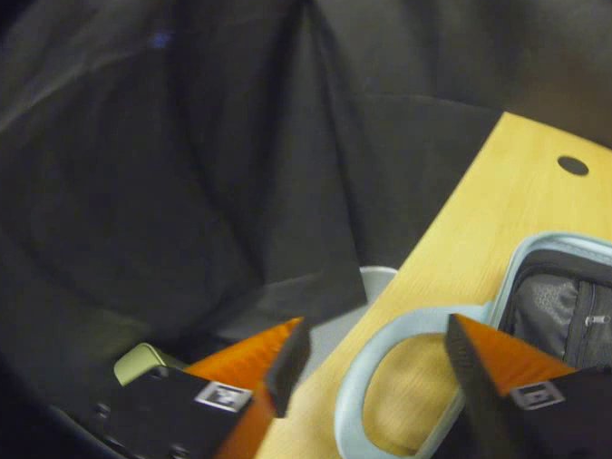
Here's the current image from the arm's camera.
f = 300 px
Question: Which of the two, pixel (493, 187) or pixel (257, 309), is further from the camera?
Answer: Looks like pixel (257, 309).

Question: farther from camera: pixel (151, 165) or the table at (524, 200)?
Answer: My answer is pixel (151, 165).

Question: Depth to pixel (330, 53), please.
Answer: Roughly 0.465 m.

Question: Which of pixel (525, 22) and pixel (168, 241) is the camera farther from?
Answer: Probably pixel (168, 241).

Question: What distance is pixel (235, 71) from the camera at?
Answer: Maybe 0.412 m.

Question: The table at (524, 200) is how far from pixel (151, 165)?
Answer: roughly 0.550 m

